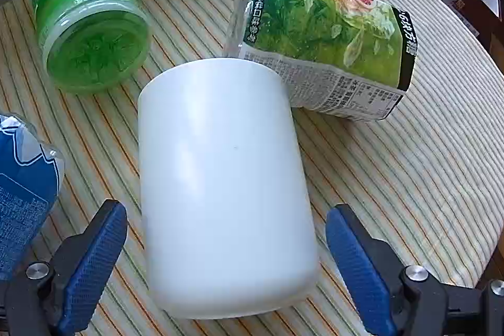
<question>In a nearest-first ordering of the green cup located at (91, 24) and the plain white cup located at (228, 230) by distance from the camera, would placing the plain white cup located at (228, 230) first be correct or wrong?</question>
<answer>correct</answer>
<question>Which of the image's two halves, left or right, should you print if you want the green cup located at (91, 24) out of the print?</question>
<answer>right</answer>
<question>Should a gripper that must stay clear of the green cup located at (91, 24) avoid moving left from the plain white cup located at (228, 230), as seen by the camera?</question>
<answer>yes</answer>
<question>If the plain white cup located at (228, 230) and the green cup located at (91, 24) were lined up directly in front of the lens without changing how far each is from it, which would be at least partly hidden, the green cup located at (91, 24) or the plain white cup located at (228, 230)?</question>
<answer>the green cup</answer>
